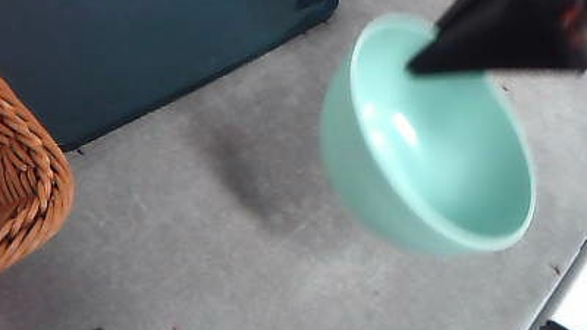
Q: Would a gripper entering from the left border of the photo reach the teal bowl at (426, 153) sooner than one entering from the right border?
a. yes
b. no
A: b
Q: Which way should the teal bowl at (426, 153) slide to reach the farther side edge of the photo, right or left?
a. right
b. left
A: b
